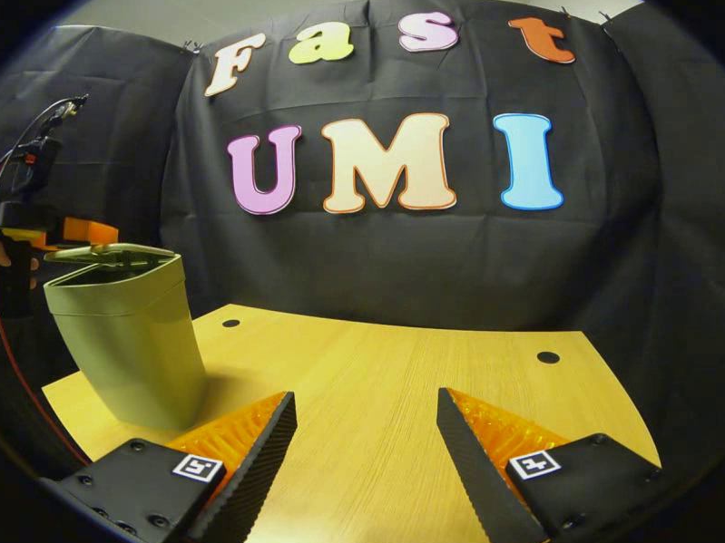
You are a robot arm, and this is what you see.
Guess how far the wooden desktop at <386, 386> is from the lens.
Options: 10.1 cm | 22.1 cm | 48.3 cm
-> 48.3 cm
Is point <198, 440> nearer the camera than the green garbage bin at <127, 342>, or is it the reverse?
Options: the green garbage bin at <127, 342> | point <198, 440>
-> point <198, 440>
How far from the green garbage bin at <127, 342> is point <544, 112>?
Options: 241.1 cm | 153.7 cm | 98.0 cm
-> 98.0 cm
